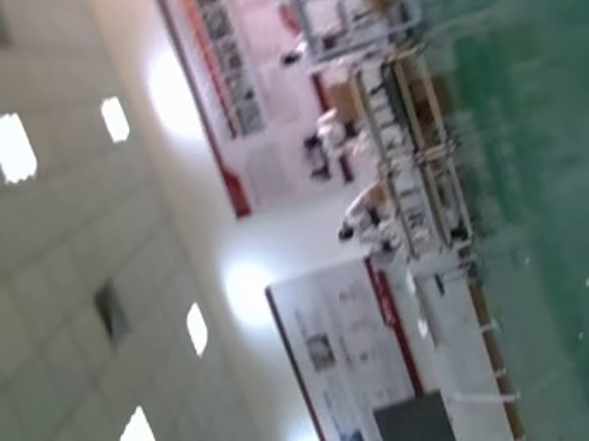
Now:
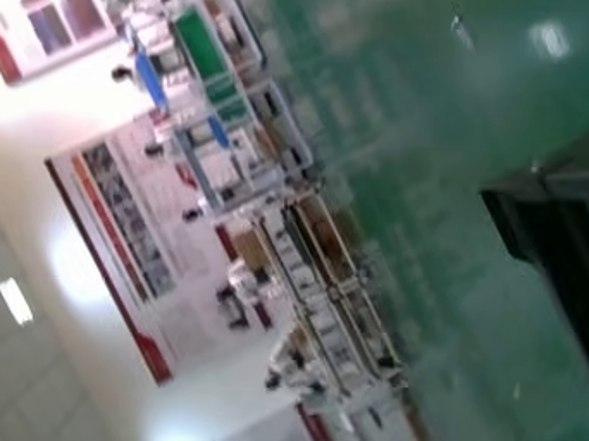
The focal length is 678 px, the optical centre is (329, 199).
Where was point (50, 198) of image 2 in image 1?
[155, 24]
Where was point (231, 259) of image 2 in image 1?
[323, 108]
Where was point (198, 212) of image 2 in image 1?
[297, 57]
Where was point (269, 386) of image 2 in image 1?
[342, 237]
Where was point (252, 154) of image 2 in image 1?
[359, 4]
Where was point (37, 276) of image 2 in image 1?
[135, 99]
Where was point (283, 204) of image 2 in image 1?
[382, 60]
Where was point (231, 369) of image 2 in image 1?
[308, 215]
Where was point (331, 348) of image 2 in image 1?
[407, 211]
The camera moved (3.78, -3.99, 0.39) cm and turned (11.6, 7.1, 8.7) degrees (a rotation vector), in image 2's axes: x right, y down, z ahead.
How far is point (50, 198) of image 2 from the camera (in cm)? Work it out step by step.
Match in image 1: (155, 24)
Lens distortion: small
With the camera's turn undone = (155, 24) rotated by (-11.6, -7.1, -8.7) degrees = (53, 195)
Parallax in x = 53 − 50 = 3 px, too small to triangulate
Depth by eye ≈ 710.4 cm
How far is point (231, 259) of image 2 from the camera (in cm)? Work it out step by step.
Match in image 1: (323, 108)
Lens distortion: small
With the camera's turn undone = (323, 108) rotated by (-11.6, -7.1, -8.7) degrees = (235, 254)
Parallax in y = 254 − 259 = -5 px, too small to triangulate
Depth by eye ≈ 716.6 cm
